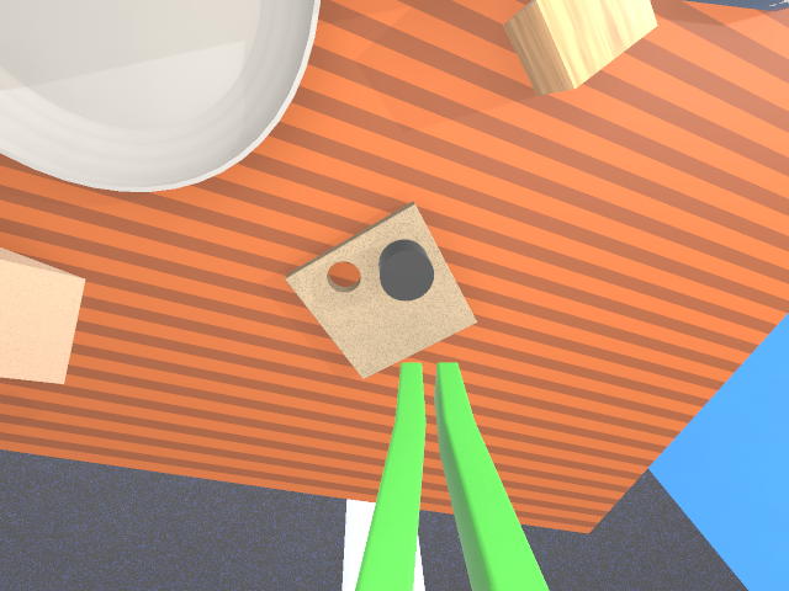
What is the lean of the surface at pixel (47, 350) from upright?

74°

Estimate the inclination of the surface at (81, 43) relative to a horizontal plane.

0°

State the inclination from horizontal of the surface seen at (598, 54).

0°

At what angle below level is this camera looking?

64°

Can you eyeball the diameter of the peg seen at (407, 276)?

3.1 centimeters

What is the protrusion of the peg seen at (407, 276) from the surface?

2.1 centimeters

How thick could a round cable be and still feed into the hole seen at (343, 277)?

2.1 centimeters

